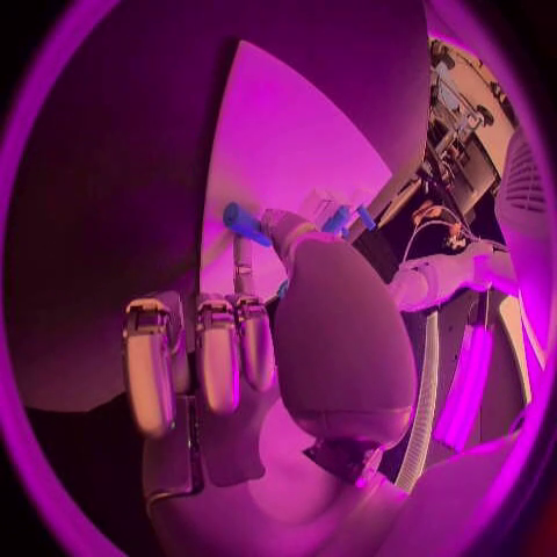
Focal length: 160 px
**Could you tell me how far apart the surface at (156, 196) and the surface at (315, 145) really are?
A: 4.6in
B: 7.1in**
A: 4.6in

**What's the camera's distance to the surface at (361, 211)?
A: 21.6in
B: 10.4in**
B: 10.4in

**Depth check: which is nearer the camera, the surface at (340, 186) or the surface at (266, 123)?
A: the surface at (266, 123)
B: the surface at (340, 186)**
A: the surface at (266, 123)

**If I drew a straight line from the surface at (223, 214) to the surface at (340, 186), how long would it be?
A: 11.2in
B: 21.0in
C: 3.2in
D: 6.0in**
D: 6.0in

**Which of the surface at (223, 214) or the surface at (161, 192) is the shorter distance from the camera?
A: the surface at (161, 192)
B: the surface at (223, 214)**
A: the surface at (161, 192)

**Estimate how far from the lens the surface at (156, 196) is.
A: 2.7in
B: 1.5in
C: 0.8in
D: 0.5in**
A: 2.7in

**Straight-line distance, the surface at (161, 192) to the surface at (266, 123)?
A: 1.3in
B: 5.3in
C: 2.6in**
C: 2.6in

